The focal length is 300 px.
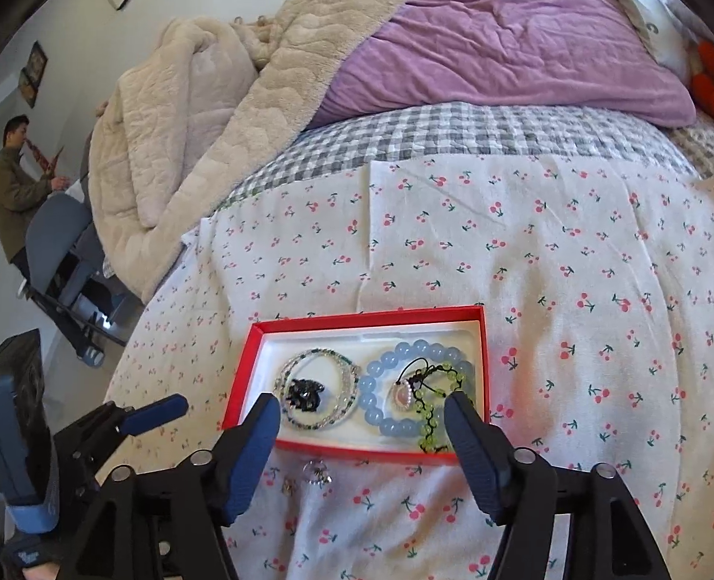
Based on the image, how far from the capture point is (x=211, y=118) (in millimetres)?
622

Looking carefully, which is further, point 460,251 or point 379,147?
point 379,147

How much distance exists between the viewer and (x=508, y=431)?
167 millimetres

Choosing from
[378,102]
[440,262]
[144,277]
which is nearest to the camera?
[440,262]

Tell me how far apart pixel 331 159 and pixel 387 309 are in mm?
249

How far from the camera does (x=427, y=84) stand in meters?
0.414

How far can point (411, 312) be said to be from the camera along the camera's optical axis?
0.628ft

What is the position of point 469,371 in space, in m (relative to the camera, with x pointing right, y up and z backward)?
(0.067, -0.047, -0.166)

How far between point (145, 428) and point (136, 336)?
0.375 meters

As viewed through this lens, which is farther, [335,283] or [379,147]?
[379,147]

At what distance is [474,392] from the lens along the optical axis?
158mm

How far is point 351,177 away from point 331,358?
8.77 inches

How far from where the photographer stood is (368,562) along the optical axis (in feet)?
0.463

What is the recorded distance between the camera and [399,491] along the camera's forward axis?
16.8 centimetres

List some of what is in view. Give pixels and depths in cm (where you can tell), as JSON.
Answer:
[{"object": "red jewelry box", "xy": [480, 361], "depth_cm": 16.8}, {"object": "blue bead bracelet", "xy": [386, 367]}, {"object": "person", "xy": [12, 182]}, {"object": "pink pendant", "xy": [403, 394], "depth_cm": 17.6}, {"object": "folding chair", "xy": [69, 269]}, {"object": "clear beaded bracelet", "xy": [289, 367]}]

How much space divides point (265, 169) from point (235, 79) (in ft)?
1.451

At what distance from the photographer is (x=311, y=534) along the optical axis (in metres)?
0.165

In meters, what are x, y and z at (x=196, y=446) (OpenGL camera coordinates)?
(-0.166, -0.155, -0.245)
